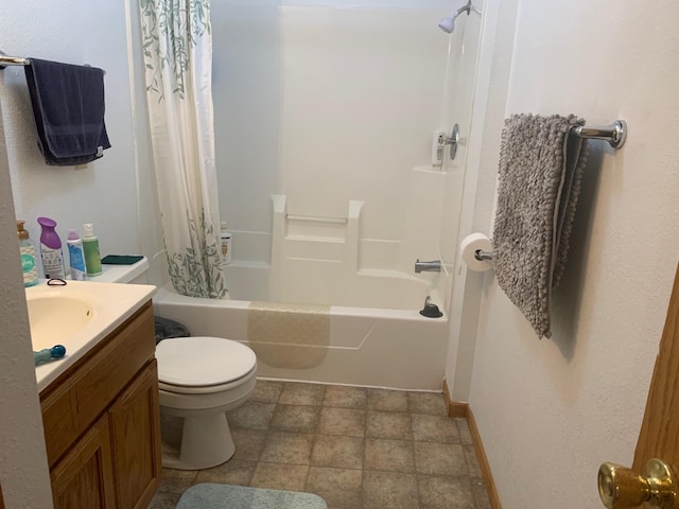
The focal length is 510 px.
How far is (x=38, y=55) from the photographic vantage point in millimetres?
1660

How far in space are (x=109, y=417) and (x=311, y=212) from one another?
1.95 m

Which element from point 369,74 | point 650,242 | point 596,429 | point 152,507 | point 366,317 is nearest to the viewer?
point 650,242

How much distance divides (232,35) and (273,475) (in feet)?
7.51

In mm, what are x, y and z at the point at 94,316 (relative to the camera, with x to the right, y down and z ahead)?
(-631, 160, 1317)

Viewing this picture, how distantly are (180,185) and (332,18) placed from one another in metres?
1.26

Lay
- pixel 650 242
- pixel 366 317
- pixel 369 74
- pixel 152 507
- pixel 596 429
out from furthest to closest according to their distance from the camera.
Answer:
pixel 369 74 → pixel 366 317 → pixel 152 507 → pixel 596 429 → pixel 650 242

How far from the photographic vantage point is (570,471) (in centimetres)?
116

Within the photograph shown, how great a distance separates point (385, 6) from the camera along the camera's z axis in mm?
2748

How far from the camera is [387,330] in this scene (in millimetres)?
2424

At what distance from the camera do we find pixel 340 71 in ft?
9.38

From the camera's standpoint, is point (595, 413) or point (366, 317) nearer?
point (595, 413)

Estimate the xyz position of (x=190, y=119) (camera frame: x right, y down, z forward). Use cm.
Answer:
(-69, -62, 235)

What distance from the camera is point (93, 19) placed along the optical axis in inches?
76.9

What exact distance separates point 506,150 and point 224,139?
1.99 metres

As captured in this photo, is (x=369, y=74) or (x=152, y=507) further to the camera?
(x=369, y=74)

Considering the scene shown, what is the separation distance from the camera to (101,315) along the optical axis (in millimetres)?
1319

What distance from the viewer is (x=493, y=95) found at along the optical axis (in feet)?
6.21

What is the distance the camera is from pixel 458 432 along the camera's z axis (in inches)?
87.0

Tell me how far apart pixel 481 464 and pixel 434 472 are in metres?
0.18

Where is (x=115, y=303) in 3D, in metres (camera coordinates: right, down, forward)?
(-0.61, 0.13, 1.39)

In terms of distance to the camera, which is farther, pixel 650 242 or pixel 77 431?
pixel 77 431

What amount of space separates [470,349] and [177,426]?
125 centimetres
